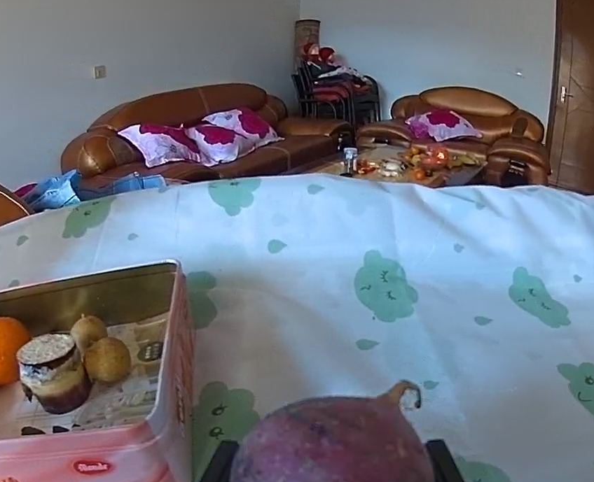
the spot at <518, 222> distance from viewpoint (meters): 0.3
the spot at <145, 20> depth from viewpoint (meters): 2.8
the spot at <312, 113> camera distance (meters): 4.0
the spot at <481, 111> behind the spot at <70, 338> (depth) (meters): 3.2
